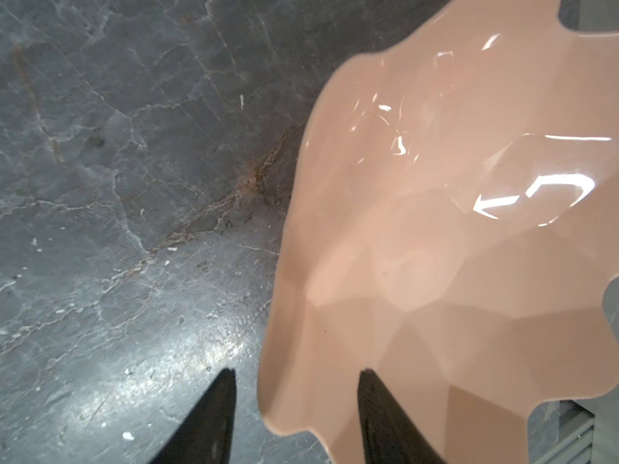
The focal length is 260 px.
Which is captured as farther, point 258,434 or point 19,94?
point 258,434

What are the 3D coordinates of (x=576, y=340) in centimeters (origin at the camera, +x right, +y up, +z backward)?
(17.8, -6.8, -18.3)

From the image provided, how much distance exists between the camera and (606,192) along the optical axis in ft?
0.567

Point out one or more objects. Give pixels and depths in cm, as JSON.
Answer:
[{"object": "peach plate", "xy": [465, 241], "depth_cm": 19.5}]

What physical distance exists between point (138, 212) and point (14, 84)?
64 millimetres

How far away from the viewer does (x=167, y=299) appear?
136 millimetres

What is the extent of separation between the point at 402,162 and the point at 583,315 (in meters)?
0.162

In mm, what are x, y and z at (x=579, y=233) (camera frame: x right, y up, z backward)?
(183, -1, -186)

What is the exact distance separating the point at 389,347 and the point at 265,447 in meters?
0.107

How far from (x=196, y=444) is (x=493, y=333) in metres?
0.216

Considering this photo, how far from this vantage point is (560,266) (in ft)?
0.634

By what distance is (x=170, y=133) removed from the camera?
0.403 feet

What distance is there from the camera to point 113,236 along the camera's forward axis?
0.122 metres

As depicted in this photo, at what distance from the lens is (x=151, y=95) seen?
0.385ft

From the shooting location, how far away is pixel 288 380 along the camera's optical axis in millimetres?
102

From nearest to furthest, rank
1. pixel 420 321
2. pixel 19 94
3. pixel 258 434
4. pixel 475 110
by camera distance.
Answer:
pixel 19 94 → pixel 475 110 → pixel 258 434 → pixel 420 321

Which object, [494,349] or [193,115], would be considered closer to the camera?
[193,115]

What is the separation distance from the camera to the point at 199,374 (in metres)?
0.151
